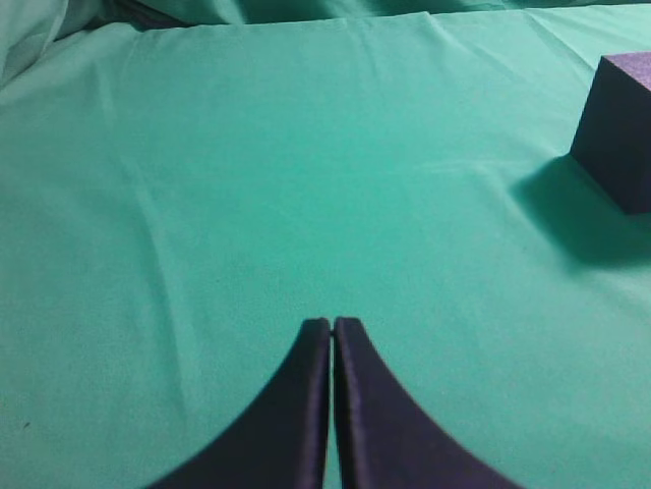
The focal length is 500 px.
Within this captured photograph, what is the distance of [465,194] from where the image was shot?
0.359m

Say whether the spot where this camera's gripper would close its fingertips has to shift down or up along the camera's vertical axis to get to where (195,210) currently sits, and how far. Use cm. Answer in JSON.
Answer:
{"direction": "up", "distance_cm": 4.5}

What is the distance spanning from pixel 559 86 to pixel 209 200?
34.5 cm

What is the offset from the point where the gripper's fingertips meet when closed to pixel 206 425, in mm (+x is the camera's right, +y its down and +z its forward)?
(-59, 62, 120)

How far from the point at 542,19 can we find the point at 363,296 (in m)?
0.479

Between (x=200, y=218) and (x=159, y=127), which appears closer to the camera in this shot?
(x=200, y=218)

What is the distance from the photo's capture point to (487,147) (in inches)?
15.87

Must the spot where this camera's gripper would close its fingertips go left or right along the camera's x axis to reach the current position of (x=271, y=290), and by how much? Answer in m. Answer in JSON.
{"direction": "left", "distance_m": 0.035}

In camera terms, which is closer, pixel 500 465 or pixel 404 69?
pixel 500 465

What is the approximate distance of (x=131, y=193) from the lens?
1.263ft

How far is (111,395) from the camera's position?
258 millimetres

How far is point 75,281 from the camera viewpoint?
31.7 centimetres

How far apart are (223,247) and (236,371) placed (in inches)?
3.86

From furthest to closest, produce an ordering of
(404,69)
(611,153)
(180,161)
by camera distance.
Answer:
1. (404,69)
2. (180,161)
3. (611,153)

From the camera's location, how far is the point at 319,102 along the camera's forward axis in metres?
0.477

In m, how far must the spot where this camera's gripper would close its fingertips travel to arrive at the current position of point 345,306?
0.168

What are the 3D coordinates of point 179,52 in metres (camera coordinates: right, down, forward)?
(-0.167, -0.201, 0.577)

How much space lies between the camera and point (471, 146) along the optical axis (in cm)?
40.5

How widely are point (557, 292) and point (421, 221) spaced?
9.5 cm

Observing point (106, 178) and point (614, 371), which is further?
point (106, 178)

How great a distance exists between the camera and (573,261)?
0.305 metres

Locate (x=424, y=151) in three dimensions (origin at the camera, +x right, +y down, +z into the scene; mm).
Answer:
(80, -62, 404)

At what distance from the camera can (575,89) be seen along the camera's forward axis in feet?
1.549

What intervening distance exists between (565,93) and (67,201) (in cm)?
43.6

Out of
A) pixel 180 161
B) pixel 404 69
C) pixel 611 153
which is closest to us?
pixel 611 153

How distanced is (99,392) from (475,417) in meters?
0.188

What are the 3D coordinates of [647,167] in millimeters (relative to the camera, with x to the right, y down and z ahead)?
(199, -37, 313)
